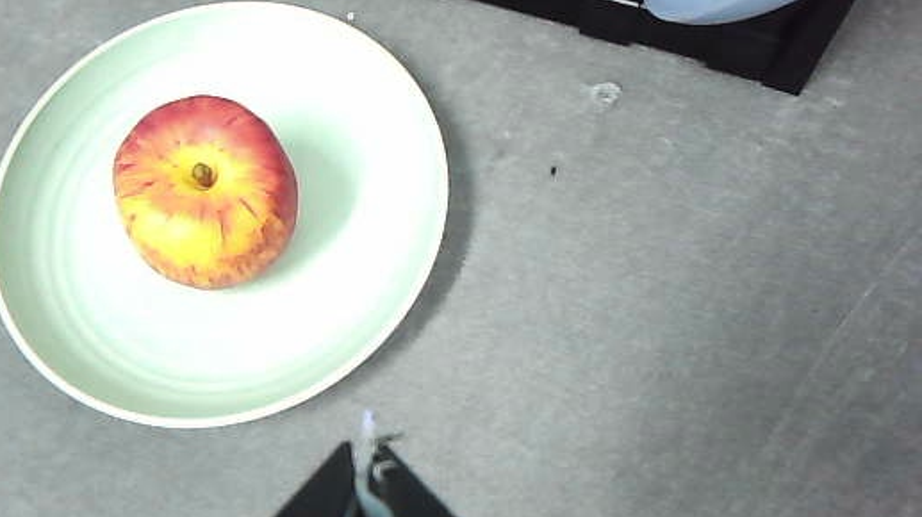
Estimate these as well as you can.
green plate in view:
Yes.
